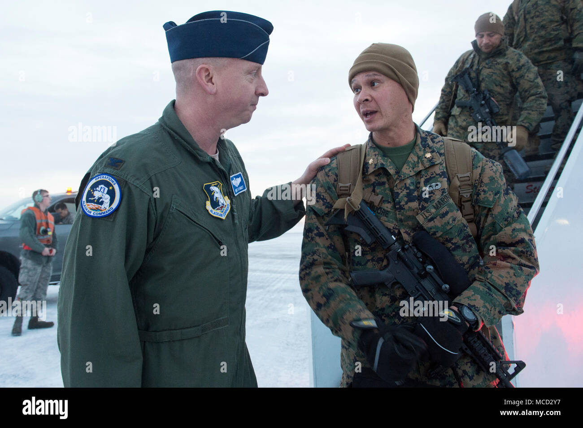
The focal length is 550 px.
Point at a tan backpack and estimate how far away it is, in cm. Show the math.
Location: (452, 167)
Opposite edges: (338, 180), (472, 179)
Size in the image = √((472 - 338)² + (180 - 179)²) = 134 px
Real size ≈ 37.3 cm
Distance = focal length × real size / size in the image = 550 × 37.3 / 134 = 153.1 cm
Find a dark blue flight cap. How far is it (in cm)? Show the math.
Location: (219, 36)
Opposite edges: (167, 38), (273, 30)
Size in the image = √((273 - 167)² + (38 - 30)²) = 106 px
Real size ≈ 27.1 cm
Distance = focal length × real size / size in the image = 550 × 27.1 / 106 = 140.6 cm
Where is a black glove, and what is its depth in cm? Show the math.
Location: (391, 351)
Opposite edges: (360, 336), (415, 362)
Size in the image = √((415 - 360)² + (362 - 336)²) = 61 px
Real size ≈ 14.7 cm
Distance = focal length × real size / size in the image = 550 × 14.7 / 61 = 132.5 cm
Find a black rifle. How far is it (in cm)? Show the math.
Location: (424, 279)
Opposite edges: (340, 209), (518, 372)
Size in the image = √((518 - 340)² + (372 - 209)²) = 241 px
Real size ≈ 64.9 cm
Distance = focal length × real size / size in the image = 550 × 64.9 / 241 = 148.1 cm
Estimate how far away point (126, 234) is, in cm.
120.4
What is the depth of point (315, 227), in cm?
154.7
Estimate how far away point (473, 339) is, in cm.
144.7
